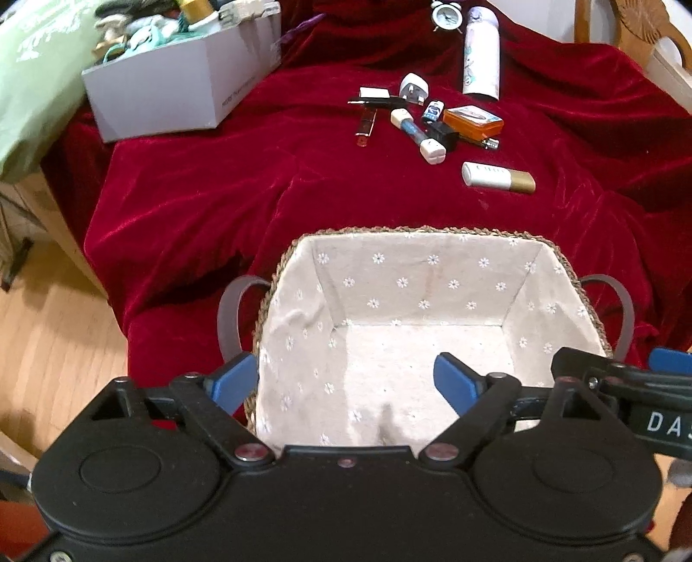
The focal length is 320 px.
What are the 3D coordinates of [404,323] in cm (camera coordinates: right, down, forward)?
(5.2, 3.8, 29.8)

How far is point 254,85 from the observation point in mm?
409

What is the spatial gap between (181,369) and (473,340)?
0.869 feet

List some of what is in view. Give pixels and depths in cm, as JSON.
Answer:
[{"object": "lined wicker basket", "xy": [426, 229], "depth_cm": 25.8}]

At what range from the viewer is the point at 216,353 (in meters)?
0.256

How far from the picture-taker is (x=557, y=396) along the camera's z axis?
0.075 metres

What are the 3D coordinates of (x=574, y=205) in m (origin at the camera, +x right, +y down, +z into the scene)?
(0.238, -0.080, 0.273)

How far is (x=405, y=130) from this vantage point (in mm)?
354

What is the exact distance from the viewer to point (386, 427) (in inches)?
9.19

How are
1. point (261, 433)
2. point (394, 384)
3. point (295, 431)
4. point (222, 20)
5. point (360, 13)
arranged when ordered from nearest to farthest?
point (261, 433), point (295, 431), point (394, 384), point (222, 20), point (360, 13)

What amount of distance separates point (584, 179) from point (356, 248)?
314 millimetres

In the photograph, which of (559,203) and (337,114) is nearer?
(559,203)

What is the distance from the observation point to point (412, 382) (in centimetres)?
25.8

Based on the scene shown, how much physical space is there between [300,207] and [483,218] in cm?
16.2

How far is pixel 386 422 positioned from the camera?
236mm

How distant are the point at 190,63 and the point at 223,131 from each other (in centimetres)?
10.2

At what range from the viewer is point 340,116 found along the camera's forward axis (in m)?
0.367

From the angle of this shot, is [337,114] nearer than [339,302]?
No
